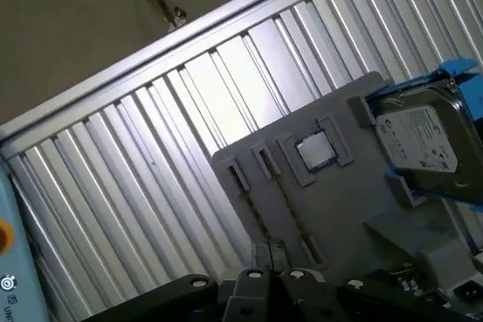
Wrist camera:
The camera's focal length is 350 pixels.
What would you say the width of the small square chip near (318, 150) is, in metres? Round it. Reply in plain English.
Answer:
The real-world width of the small square chip near (318, 150) is close to 0.03 metres.
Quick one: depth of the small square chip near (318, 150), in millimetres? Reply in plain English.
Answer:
From the lens, the small square chip near (318, 150) is about 362 millimetres away.
